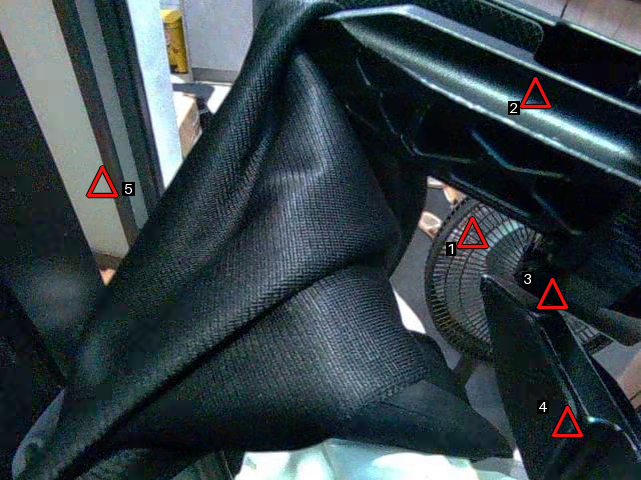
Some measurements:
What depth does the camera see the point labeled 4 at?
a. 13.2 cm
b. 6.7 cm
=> b
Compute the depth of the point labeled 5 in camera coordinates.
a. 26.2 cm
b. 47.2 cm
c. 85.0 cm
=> c
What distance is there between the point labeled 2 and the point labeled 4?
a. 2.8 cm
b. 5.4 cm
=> b
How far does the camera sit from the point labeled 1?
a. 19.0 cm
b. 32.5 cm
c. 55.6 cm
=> c
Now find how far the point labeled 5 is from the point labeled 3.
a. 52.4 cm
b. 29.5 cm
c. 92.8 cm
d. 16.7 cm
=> c
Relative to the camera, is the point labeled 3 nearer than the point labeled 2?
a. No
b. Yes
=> a
